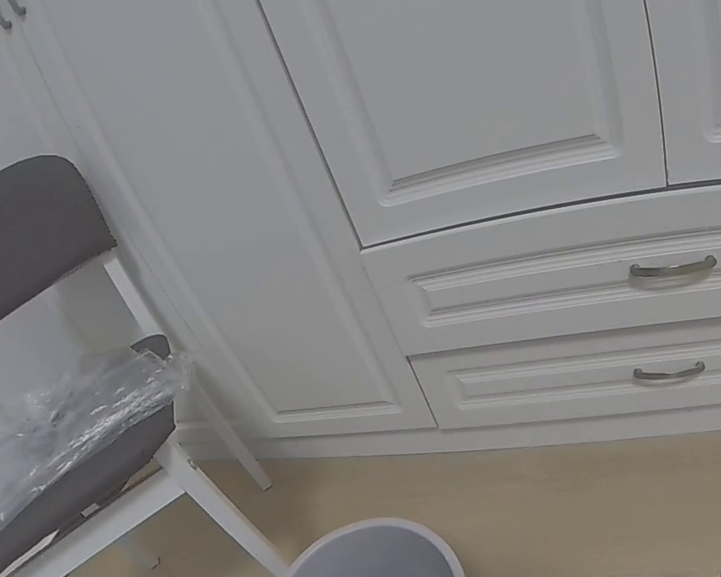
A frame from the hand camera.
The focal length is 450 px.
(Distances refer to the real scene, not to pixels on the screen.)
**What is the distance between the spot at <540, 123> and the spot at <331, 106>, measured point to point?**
~24.3 cm

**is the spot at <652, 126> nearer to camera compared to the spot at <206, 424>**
yes

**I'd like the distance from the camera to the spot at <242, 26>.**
~52.2 cm

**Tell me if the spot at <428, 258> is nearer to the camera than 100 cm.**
yes

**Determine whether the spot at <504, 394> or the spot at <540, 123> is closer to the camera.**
the spot at <540, 123>

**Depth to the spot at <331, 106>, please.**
~54.1 cm

